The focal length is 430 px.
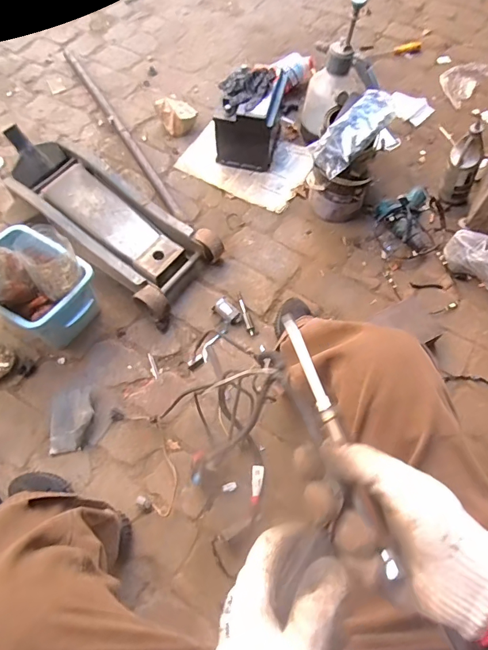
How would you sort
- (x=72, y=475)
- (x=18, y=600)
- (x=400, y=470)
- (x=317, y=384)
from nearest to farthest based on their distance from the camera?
(x=400, y=470) < (x=317, y=384) < (x=18, y=600) < (x=72, y=475)

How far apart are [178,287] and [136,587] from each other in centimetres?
66.1

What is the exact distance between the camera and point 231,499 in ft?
2.907

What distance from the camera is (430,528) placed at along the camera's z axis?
0.881ft

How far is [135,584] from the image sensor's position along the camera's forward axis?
819 millimetres

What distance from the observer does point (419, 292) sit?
1.097 metres

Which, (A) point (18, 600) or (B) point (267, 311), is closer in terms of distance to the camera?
(A) point (18, 600)

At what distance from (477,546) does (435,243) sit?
1023 mm

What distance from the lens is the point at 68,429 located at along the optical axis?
932 mm

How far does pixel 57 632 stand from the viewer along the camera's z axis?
0.395 meters

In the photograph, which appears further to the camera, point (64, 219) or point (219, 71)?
point (219, 71)

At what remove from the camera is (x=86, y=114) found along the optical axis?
1.366m

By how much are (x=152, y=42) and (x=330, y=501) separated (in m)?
1.701

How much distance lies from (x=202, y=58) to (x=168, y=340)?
1.031 meters

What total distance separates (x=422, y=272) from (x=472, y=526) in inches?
37.06

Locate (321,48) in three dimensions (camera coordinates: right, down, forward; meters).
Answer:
(0.205, -0.734, 1.136)

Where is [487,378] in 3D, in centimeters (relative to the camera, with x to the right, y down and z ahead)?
(57.1, 12.5, 100.7)

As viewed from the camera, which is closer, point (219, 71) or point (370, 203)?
point (370, 203)

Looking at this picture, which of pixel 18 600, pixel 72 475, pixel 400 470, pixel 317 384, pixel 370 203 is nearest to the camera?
pixel 400 470

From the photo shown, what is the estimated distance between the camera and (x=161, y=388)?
99.3 centimetres

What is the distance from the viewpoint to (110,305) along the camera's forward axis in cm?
107.3

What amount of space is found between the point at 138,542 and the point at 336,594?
27.83 inches

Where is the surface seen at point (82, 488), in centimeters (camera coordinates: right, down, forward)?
(-33.3, 33.8, 88.4)
